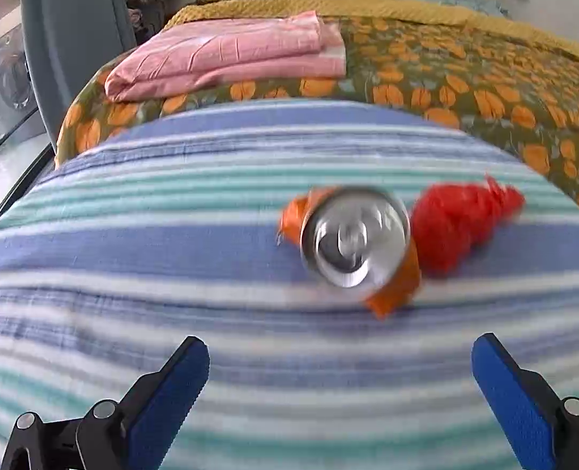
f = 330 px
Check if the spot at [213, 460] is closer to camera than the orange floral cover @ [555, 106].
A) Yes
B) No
A

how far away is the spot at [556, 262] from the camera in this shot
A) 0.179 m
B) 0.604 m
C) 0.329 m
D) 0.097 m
A

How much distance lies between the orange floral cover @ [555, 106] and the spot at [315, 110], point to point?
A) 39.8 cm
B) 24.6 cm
A

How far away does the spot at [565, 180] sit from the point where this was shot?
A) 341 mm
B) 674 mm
A

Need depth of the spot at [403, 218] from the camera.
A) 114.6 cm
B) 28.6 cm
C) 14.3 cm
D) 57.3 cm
C

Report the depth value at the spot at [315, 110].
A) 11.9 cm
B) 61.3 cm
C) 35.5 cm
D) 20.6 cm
C

